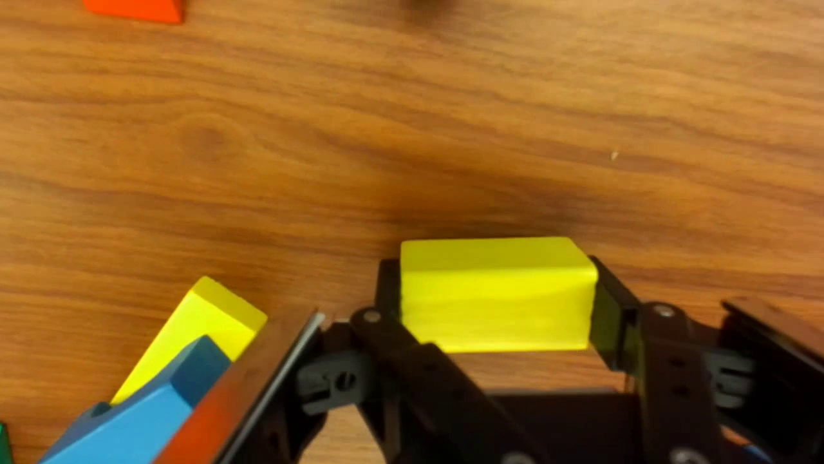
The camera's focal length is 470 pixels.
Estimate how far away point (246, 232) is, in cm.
17.3
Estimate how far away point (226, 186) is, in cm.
16.8
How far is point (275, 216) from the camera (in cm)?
17.1
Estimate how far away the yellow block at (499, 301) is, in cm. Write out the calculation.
True size ≈ 3.8 cm
Edge pixels: (498, 238), (500, 352)
Size in pixels = √((500 - 498)² + (352 - 238)²) = 114 px
Depth = focal length · true size / size in pixels = 470 · 3.8 / 114 = 15.7 cm
